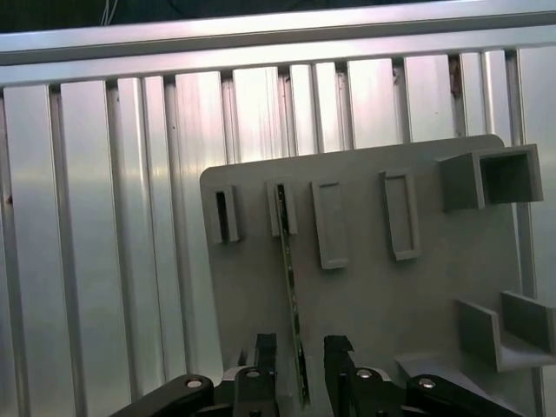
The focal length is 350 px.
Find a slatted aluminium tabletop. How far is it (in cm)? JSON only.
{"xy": [104, 216], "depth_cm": 23.7}
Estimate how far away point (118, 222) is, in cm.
23.8
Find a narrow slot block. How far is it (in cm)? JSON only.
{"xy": [283, 209], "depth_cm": 21.1}
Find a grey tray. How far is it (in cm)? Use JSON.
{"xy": [373, 321], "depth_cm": 23.0}
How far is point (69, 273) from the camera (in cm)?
23.7
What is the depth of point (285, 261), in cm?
21.6
